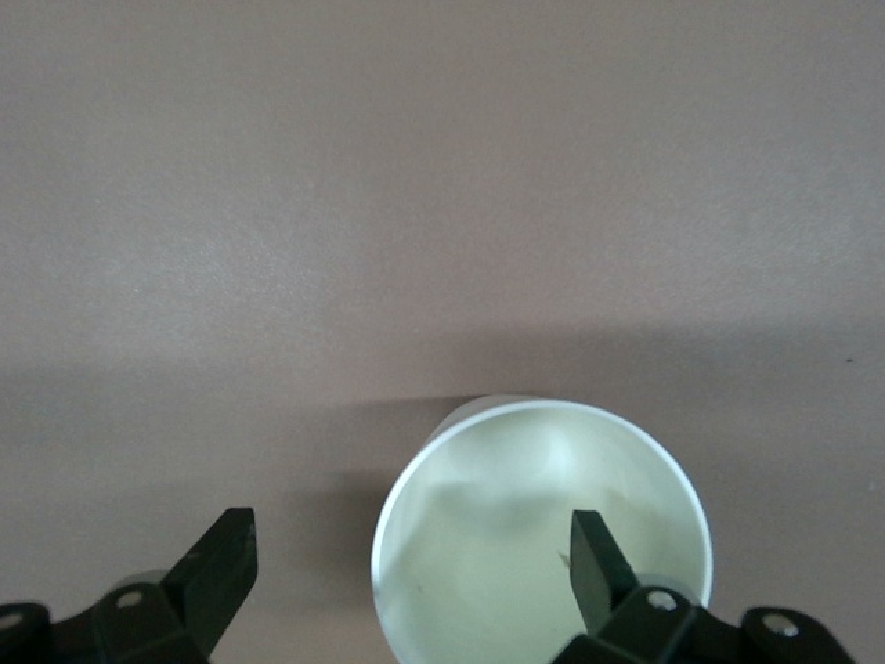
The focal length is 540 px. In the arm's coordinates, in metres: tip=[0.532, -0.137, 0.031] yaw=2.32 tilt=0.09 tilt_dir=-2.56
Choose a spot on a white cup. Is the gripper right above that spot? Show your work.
White cup: at (472, 587)
Where the gripper would land: (413, 540)
Error right in the picture ~ 0.018 m
Error up in the picture ~ -0.018 m
Picture right, in the arm's axes = (cos(yaw), sin(yaw)) = (cos(2.32), sin(2.32)) = (-0.681, 0.732)
Picture up, in the arm's axes = (-sin(yaw), cos(yaw)) = (-0.732, -0.681)
Move = error right * picture right + error up * picture up = 0.018 * (-0.681, 0.732) + (-0.018) * (-0.732, -0.681) = (0.001, 0.025) m
Target = tip + move = (0.532, -0.137) + (0.001, 0.025) = (0.533, -0.112) m
Distance to move = sqrt(0.001**2 + 0.025**2) = 0.025 m
Lined up (within 0.02 m)? 0.025 >= 0.02, so no
